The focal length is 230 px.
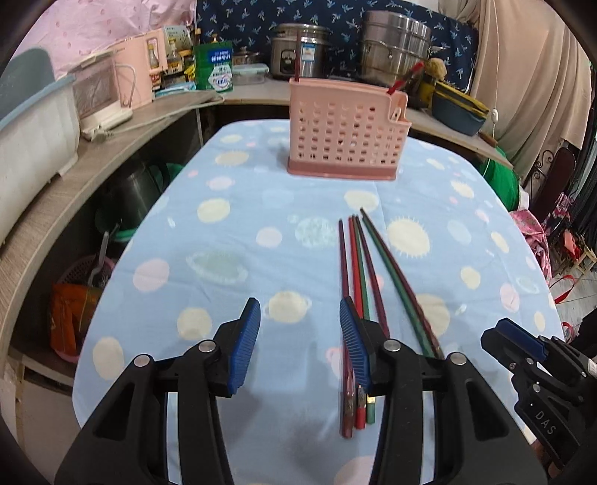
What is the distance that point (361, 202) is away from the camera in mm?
312

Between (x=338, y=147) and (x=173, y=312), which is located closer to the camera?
(x=173, y=312)

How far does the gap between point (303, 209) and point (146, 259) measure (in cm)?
20.7

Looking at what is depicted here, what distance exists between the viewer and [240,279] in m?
0.223

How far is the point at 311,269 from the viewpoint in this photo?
0.236 metres

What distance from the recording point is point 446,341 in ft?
0.597

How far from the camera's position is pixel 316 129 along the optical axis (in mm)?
298

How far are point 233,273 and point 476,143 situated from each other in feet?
2.880

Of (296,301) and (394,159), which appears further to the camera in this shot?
(394,159)

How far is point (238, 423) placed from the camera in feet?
0.437

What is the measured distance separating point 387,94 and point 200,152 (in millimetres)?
353

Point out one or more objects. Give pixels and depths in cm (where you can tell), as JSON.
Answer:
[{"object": "pink perforated utensil caddy", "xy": [345, 131], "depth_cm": 29.3}, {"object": "rice cooker", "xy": [306, 49], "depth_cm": 62.9}, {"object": "wooden counter", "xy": [93, 157]}, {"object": "blue dotted tablecloth", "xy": [261, 209], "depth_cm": 29.2}]

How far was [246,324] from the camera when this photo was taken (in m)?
0.093

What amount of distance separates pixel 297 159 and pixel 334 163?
0.057m

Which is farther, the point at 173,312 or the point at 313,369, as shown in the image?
the point at 173,312

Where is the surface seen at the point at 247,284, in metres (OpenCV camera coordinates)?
(-0.050, 0.041, 0.220)

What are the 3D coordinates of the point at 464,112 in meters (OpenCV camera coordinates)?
(0.562, -0.439, 0.534)

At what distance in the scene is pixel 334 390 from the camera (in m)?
0.158
